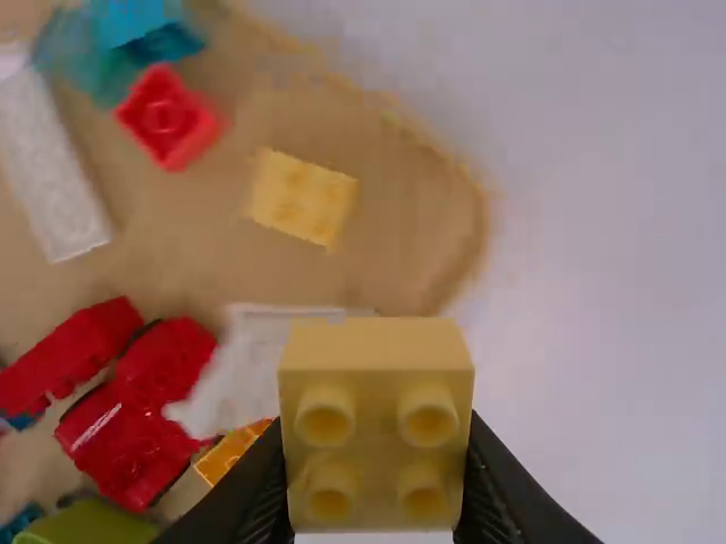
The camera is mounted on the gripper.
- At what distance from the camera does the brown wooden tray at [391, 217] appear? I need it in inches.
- 8.2 in
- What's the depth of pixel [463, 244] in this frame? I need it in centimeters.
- 20.5 cm
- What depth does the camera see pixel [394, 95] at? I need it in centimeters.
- 20.0 cm
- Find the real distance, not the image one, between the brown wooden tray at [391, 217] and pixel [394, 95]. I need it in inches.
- 2.2 in
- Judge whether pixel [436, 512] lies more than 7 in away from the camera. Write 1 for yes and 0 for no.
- 0
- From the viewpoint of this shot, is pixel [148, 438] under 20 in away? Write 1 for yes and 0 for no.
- 1
